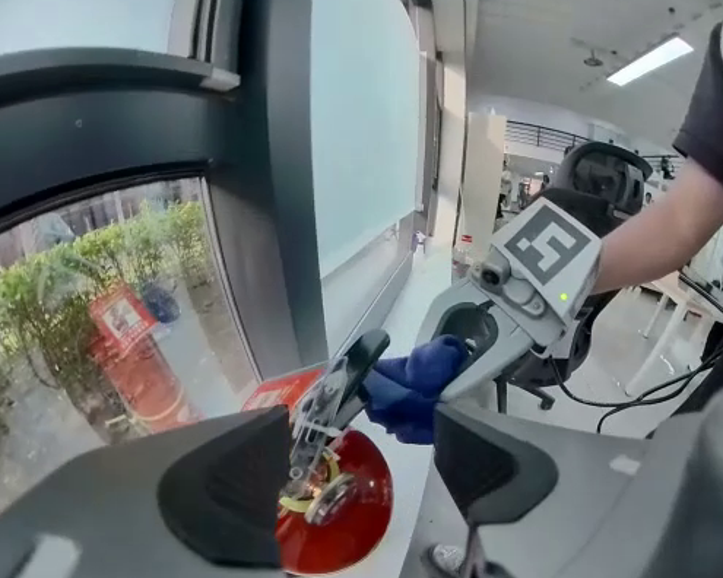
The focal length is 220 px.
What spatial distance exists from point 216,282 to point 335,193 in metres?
0.38

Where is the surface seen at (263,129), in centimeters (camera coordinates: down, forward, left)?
(-15.5, 17.7, 9.3)

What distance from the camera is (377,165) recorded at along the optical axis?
31.49 inches

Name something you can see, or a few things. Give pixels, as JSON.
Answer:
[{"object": "red fire extinguisher", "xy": [342, 515]}, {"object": "lever", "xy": [355, 378]}]

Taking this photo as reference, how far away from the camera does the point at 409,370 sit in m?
0.19

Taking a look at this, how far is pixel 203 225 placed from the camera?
0.26m

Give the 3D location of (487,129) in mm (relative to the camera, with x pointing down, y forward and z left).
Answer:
(-1730, 1905, -1337)

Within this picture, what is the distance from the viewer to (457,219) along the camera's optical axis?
2476 mm

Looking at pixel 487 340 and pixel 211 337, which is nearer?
pixel 487 340

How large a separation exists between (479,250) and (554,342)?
2681 mm

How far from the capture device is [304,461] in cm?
10.4

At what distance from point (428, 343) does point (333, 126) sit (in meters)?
0.55

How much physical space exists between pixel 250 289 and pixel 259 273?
0.04m

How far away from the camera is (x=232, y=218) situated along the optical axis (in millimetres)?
237

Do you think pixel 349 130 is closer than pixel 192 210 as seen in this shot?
No

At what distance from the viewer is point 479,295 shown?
20.0cm

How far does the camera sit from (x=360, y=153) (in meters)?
0.64

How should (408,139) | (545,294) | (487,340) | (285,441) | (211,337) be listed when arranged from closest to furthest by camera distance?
1. (285,441)
2. (545,294)
3. (487,340)
4. (211,337)
5. (408,139)
